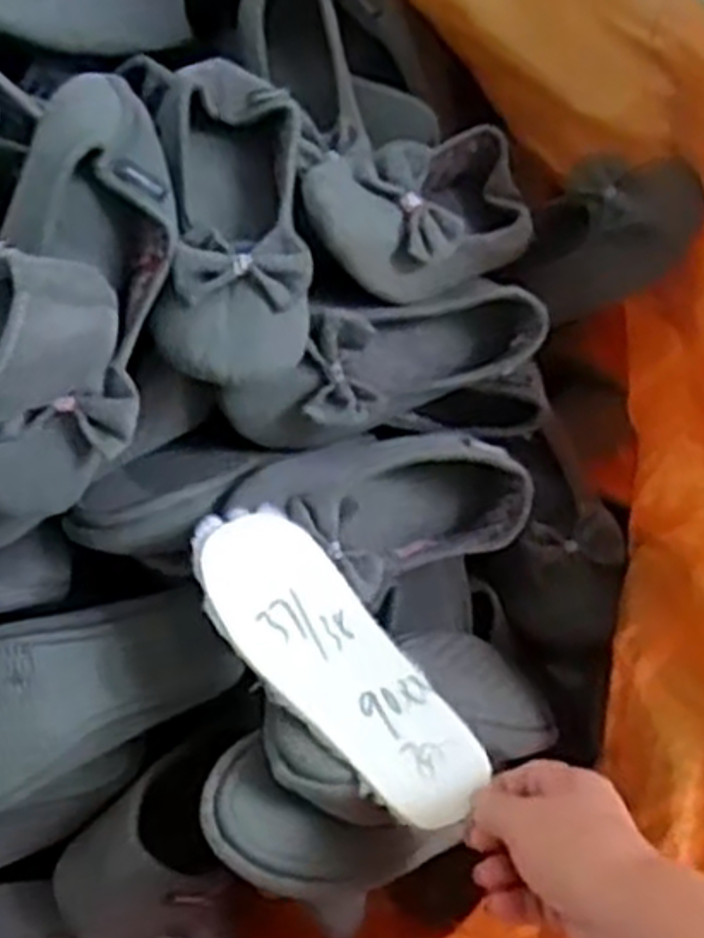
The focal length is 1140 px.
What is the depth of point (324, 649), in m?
0.601
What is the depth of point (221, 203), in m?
0.641
